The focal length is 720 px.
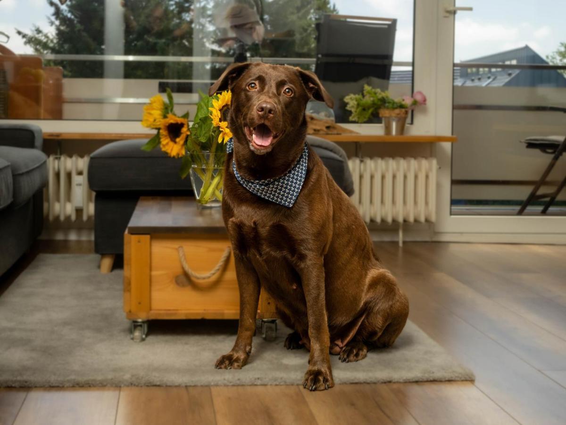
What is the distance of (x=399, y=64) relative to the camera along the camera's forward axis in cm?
458

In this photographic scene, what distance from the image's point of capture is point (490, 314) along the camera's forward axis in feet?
8.91

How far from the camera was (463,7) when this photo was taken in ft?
14.7

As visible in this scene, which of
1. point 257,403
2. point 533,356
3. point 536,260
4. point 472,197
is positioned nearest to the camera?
point 257,403

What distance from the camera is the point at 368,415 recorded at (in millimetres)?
1688

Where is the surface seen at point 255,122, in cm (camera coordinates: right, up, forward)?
(-7, 21, 170)

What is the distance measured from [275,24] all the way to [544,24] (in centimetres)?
169

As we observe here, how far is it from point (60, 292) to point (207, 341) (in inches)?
36.9

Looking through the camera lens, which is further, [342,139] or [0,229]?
[342,139]

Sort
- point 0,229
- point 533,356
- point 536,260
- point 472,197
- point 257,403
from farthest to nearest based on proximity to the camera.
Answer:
1. point 472,197
2. point 536,260
3. point 0,229
4. point 533,356
5. point 257,403

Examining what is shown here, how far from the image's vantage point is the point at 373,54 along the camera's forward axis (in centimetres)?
455

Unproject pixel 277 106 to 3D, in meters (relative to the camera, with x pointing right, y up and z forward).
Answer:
(-0.01, 0.25, 1.70)

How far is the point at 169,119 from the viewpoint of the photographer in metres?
2.56

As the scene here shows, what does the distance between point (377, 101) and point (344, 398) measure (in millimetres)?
2843

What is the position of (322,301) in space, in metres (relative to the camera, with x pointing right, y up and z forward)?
(0.10, -0.23, 1.87)

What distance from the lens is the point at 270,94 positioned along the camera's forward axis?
173cm

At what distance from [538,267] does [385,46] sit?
173 cm

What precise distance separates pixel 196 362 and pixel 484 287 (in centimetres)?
162

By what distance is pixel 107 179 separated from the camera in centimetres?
324

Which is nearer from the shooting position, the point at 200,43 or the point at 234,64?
the point at 234,64

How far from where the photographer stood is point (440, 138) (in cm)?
425

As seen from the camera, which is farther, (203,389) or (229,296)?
(229,296)

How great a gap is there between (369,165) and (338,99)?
531mm
